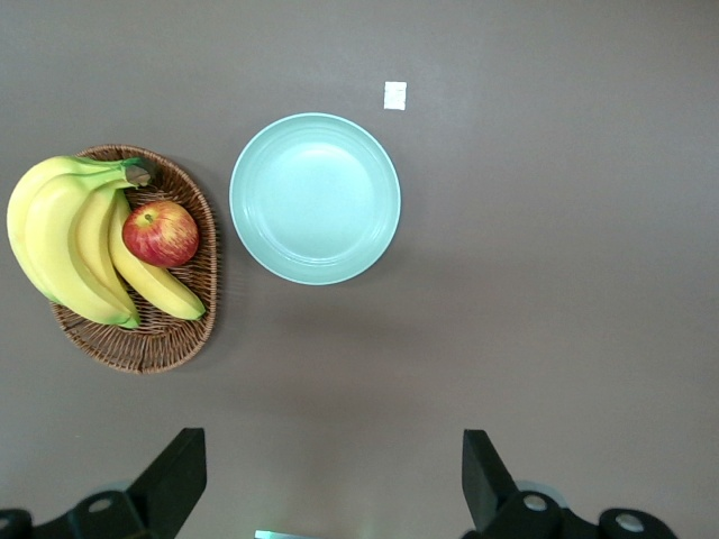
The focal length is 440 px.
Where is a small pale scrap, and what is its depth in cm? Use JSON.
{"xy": [396, 90], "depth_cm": 49.4}
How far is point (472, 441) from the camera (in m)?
0.139
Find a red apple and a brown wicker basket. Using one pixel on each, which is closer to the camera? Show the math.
Red apple: pixel (161, 235), depth ≈ 46.0 cm
Brown wicker basket: pixel (165, 341), depth ≈ 55.9 cm
Comparison: 46.0 < 55.9
Closer: red apple
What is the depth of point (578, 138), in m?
0.504
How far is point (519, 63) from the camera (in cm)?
48.5
